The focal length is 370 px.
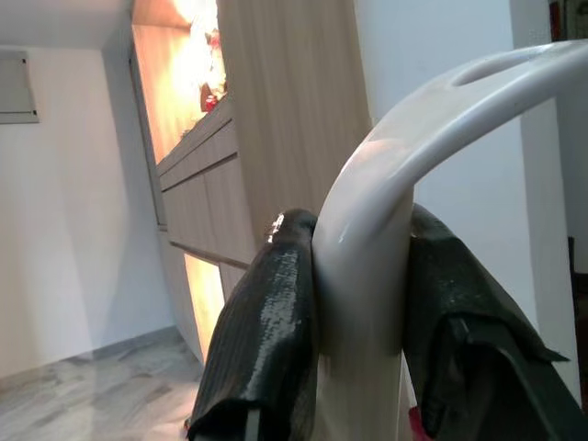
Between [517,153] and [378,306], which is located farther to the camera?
[517,153]

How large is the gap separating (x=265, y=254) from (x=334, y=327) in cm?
2.1

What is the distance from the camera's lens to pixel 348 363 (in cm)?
7.8

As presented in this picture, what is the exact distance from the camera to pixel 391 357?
0.080m

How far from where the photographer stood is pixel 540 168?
0.837 metres

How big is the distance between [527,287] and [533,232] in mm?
129

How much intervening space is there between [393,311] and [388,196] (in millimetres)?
26

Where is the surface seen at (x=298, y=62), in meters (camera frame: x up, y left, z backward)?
(0.416, -0.010, -1.000)

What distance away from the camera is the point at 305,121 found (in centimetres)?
103.2

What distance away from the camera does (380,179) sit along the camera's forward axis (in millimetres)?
62

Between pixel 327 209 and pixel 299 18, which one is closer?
pixel 327 209

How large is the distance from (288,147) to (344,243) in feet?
3.210

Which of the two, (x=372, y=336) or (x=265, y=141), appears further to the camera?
(x=265, y=141)

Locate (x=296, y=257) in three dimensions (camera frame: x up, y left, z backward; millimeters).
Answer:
(-7, 0, -67)

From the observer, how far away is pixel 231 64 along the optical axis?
0.946 meters

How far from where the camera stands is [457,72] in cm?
6.7

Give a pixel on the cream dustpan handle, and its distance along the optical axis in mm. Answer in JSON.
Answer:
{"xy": [367, 275], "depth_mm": 69}

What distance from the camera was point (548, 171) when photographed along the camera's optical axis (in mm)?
851
